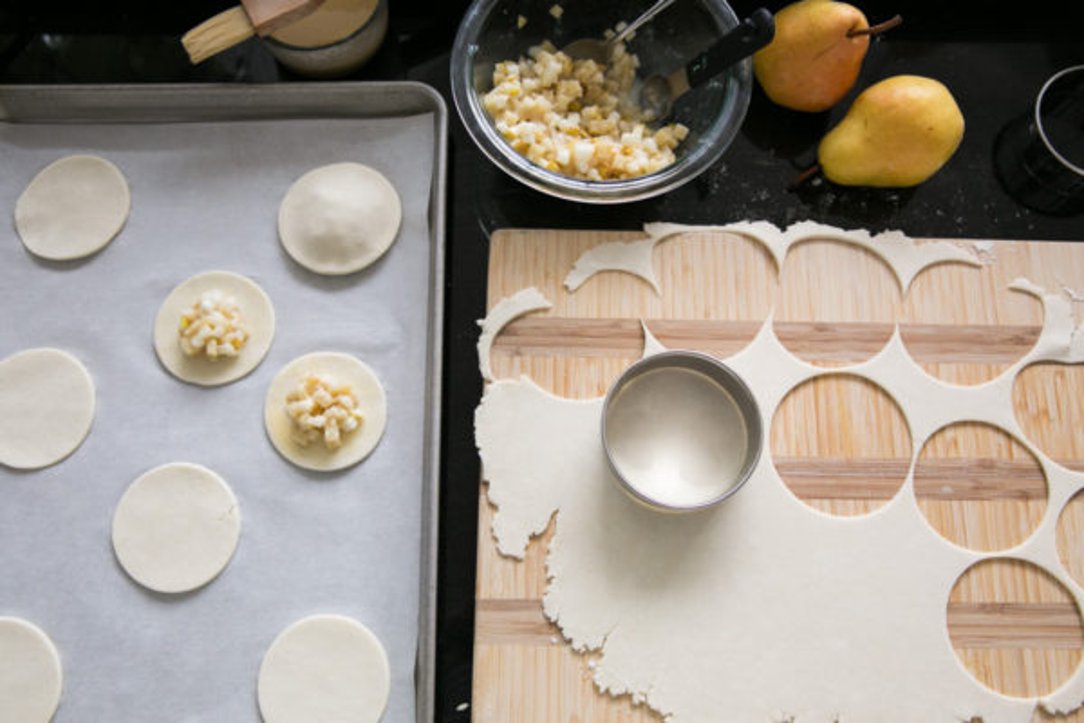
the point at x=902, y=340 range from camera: 63 centimetres
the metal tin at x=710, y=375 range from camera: 61 centimetres
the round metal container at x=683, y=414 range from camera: 60 centimetres
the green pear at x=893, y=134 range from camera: 62 centimetres
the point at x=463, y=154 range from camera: 68 centimetres
